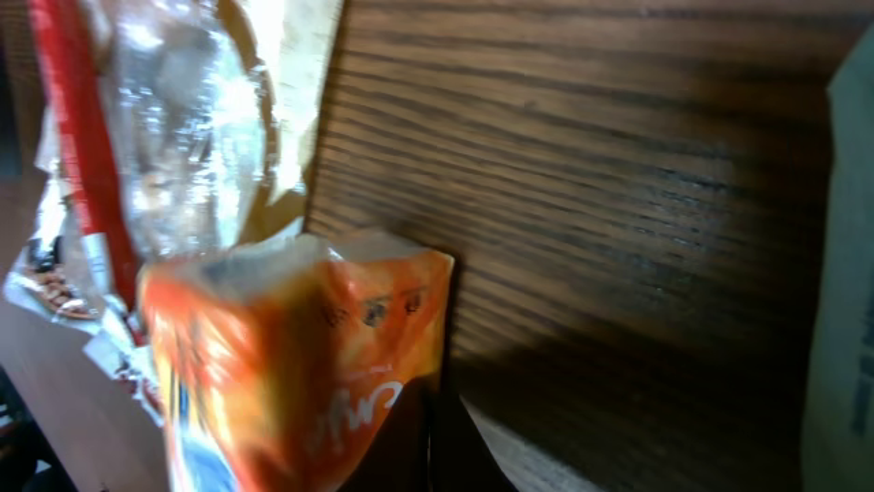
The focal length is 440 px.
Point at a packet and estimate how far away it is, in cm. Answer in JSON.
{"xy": [295, 321], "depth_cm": 7.4}
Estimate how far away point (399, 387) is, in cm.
9.0
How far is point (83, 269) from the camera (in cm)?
15.5
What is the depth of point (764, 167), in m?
0.062
